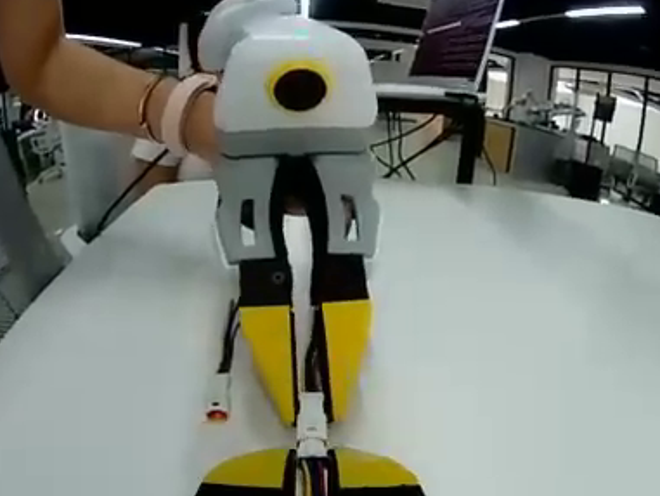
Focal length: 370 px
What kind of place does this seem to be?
An indoor office or lab
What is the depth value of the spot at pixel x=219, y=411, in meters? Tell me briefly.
Roughly 0.15 m from the viewpoint.
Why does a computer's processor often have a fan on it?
The fan blows away heat so the processor doesn't get too hot.
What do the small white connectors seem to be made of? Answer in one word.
Plastic
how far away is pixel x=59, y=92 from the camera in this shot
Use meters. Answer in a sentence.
Pixel x=59, y=92 sits about 0.24 m away.
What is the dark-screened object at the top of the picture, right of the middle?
A computer screen
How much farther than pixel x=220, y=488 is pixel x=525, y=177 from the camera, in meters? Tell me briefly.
3.96 m, approximately.
